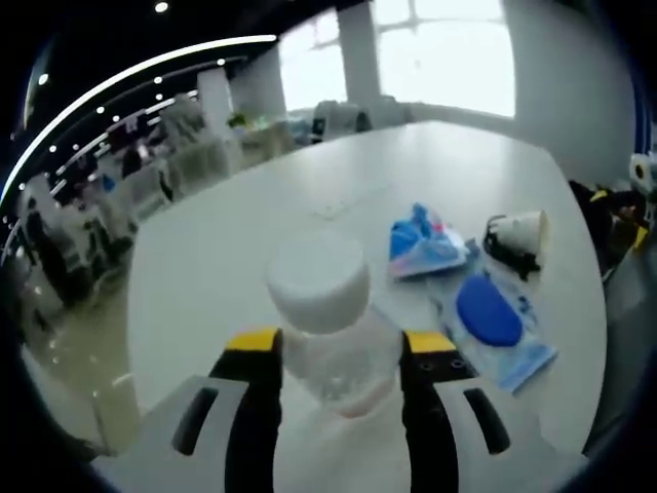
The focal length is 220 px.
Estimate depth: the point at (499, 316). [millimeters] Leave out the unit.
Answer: 190
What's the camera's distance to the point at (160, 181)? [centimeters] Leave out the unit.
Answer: 165.0
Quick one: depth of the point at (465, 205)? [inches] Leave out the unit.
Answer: 16.4
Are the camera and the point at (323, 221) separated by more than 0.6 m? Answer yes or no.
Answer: no
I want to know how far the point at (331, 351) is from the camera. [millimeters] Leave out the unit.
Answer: 83
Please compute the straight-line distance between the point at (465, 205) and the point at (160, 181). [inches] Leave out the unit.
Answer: 99.1
